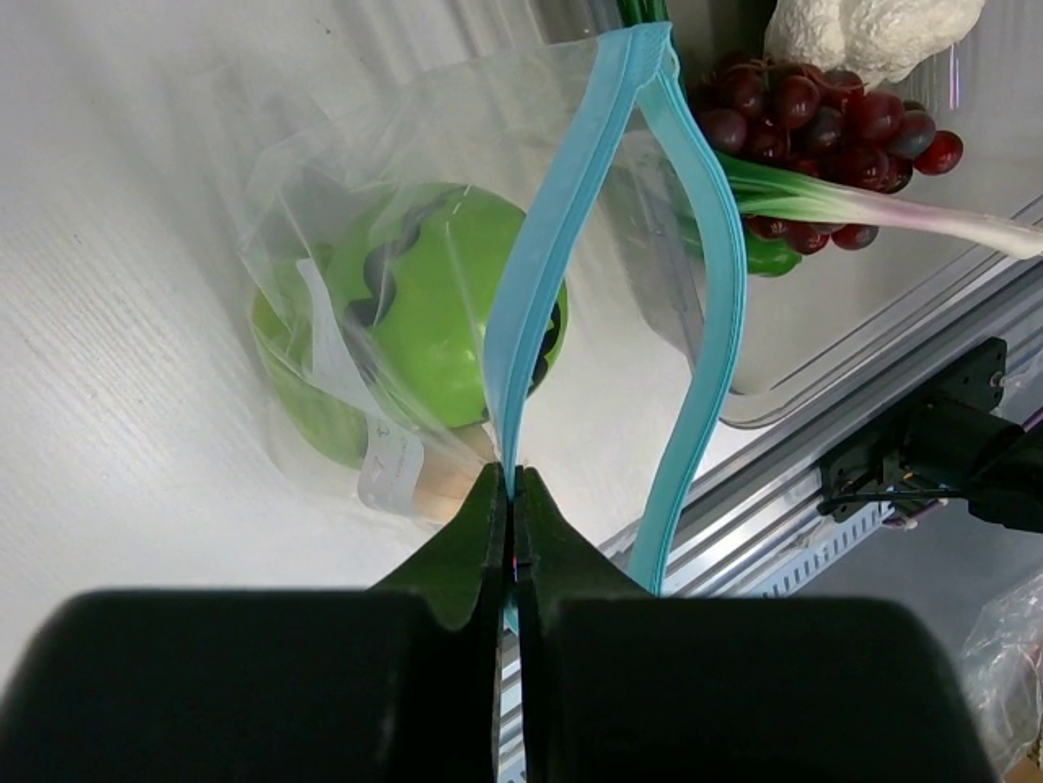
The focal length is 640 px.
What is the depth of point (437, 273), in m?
0.205
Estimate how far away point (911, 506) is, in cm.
55.4
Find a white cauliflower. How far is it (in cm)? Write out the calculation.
Position in the image: (877, 39)
Edges: (765, 42), (952, 42)
Span in pixels = 952 - 765 = 187 px
Physical span ~ 7.9 cm
Depth = focal length * physical span / span in pixels = 640 * 7.9 / 187 = 27.0 cm
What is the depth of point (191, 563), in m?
0.297
